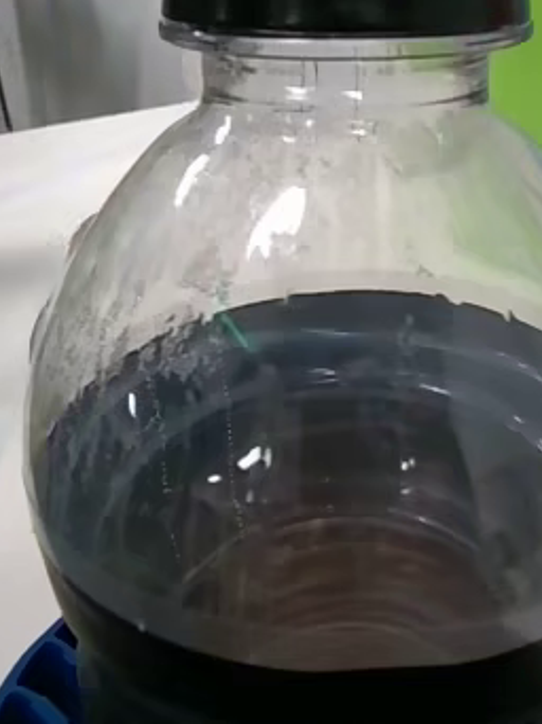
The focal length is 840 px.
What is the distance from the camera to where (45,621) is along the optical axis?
26.8cm

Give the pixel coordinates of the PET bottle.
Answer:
(348,418)

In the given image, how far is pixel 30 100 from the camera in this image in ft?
9.003

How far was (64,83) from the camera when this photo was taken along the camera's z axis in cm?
225.0

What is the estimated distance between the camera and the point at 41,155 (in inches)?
28.05

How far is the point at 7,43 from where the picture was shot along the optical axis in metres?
2.836

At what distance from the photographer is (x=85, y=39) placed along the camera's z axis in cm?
194.1

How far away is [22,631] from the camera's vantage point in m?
0.266

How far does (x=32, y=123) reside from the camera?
283.7cm
